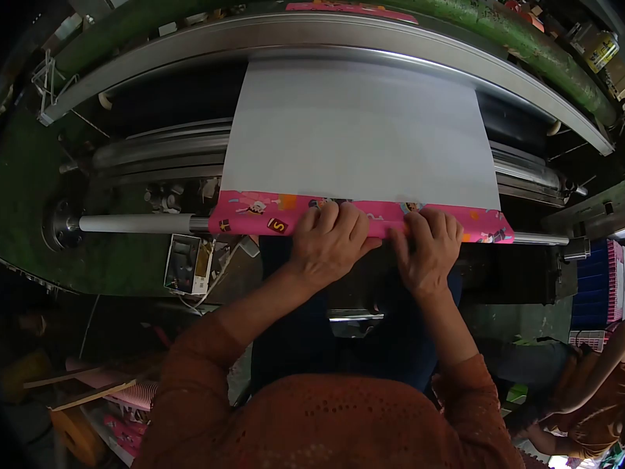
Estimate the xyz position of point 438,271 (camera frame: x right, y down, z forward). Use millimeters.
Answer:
(162, 48, 275)

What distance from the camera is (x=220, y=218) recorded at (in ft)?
0.977

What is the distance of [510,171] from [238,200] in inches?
19.52

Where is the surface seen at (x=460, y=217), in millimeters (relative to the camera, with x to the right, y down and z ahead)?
(230, -27, 321)

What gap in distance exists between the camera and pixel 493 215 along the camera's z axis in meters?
0.322

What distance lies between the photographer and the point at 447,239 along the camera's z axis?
266mm

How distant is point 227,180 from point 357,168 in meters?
0.189

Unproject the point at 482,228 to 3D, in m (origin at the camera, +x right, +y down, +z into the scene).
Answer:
(0.264, -0.011, 0.305)

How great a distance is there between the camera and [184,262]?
80.7 cm

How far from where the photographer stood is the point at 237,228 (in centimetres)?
29.4

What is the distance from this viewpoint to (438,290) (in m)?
0.284

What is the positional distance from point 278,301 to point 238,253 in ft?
2.217

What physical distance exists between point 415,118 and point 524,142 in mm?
371

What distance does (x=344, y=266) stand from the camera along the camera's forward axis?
0.958 ft

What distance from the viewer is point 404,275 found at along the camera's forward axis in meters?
0.298

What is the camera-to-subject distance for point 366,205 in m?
0.327
